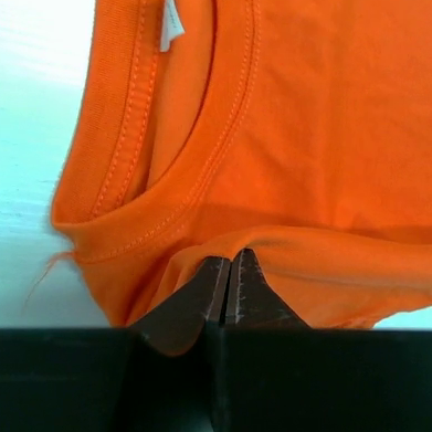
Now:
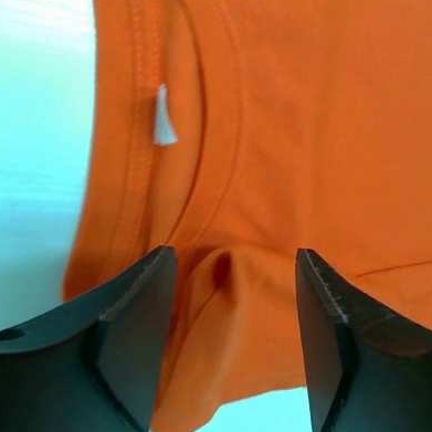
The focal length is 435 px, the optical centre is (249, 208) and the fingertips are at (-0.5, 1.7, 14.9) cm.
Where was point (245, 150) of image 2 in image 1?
[258, 71]
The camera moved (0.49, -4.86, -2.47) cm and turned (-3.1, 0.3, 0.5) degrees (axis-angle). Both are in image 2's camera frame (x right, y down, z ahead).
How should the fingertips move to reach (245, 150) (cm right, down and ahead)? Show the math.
In image 1: (258, 71)
Lens distortion: small
Corrected for the turn = (258, 71) rotated by (3.1, -0.3, -0.5) degrees = (255, 45)
Shift in y = 45 - 150 = -105 px
Pixels from centre = 45 - 208 = -163 px
Depth = (focal length * move down - pixels from centre * move ahead) / shift = (435 * (-4.86) - (-163) * (-2.47)) / (-105) = (-2114.1 - 402.61) / (-105) = -2516.71 / (-105) = 24.0 cm
Right of the camera = (x - centre x) * depth / focal length = (245 - 249) * 24.0 / 435 = -0.2 cm
Down from the camera = (y - centre y) * depth / focal length = (150 - 208) * 24.0 / 435 = -3.2 cm
From the fingertips = (right, down, depth) - fingertips = (-0.2, -3.2, 24.0) - (-0.5, 1.7, 14.9) = (0.3, -4.9, 9.1) cm
Between the fingers? no
